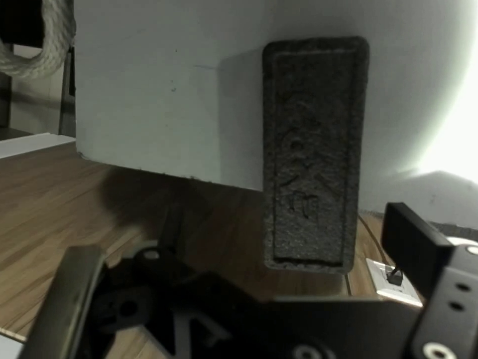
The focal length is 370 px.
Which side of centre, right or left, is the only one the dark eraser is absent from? left
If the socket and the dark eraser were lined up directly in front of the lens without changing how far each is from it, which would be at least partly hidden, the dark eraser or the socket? the socket
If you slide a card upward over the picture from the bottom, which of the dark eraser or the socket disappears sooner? the socket
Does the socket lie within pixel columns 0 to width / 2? no
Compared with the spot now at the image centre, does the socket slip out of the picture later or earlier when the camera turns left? earlier
